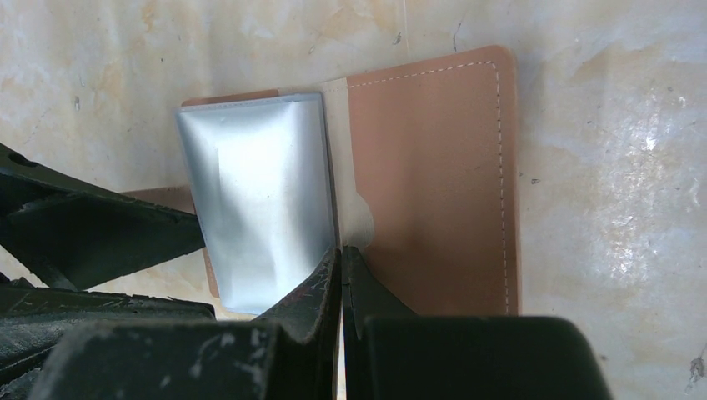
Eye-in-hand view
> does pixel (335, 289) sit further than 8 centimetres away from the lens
yes
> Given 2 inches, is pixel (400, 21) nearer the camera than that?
no
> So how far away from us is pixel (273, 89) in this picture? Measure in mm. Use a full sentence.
The distance between the lens and pixel (273, 89) is 157 millimetres.
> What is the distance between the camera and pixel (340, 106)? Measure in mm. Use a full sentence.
Looking through the camera, pixel (340, 106) is about 140 millimetres away.
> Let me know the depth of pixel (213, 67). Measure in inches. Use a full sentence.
From the lens, pixel (213, 67) is about 6.6 inches away.
